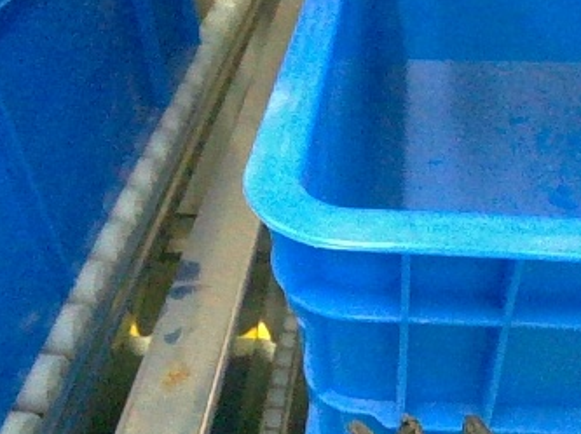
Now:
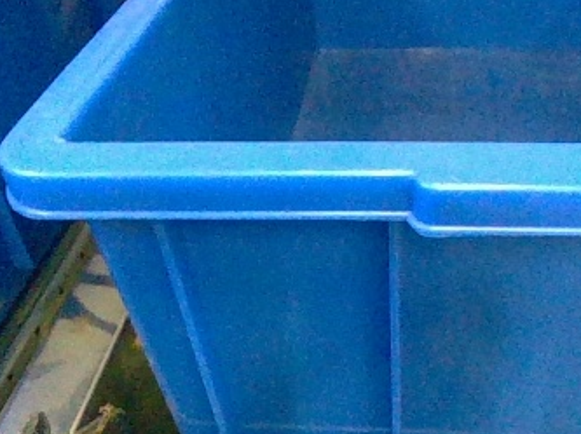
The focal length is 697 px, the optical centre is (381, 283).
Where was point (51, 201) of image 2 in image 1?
moved
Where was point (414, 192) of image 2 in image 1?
moved
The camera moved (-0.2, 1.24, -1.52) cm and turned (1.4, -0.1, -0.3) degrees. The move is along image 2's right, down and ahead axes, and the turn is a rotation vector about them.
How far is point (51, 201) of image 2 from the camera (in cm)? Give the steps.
In image 1: it moved, so can't triangulate
Depth ≈ 17.8 cm
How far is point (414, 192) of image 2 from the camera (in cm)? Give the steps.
In image 1: it moved, so can't triangulate
Depth ≈ 16.8 cm
